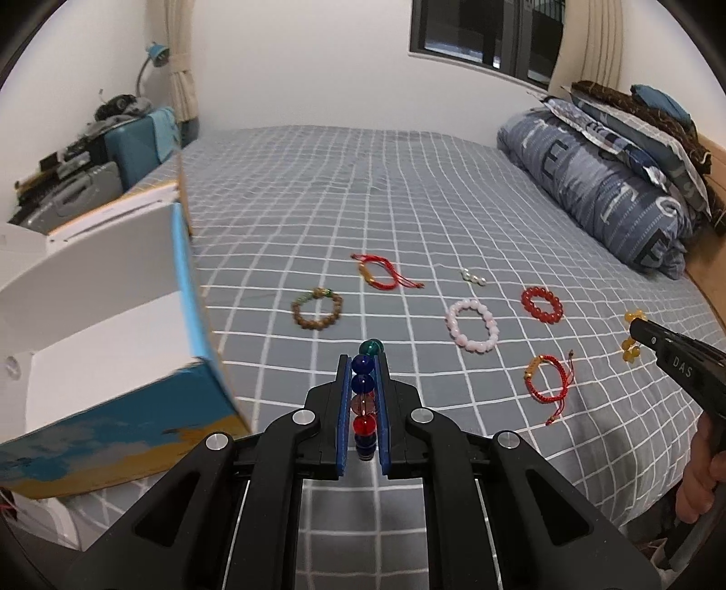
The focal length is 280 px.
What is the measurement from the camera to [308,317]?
304 mm

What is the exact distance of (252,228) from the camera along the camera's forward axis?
1.506 feet

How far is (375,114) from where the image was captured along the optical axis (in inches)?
39.85

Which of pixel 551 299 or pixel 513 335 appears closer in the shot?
pixel 513 335

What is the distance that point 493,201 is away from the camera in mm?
691

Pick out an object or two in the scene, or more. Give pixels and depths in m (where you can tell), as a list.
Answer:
- grey checked bedsheet (409, 204): 0.596 m
- brown bead bracelet (316, 309)
- open box (109, 327)
- pink bead bracelet (472, 326)
- red bead bracelet (542, 304)
- multicoloured glass bead bracelet (364, 400)

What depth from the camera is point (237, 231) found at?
452 mm

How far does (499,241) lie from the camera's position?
0.496m

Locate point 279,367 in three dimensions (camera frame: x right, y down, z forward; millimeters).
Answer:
(-79, 67, 255)

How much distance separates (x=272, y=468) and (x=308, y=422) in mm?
20

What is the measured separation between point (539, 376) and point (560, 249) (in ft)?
1.312

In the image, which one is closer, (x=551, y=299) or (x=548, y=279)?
(x=551, y=299)

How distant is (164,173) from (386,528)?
43.55 inches

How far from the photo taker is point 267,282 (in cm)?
34.2

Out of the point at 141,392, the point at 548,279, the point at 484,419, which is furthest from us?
the point at 548,279

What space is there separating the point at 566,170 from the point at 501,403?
2.800 feet

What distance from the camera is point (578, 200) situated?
2.076 ft

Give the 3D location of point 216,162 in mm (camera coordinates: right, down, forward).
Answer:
(-504, -473, 797)
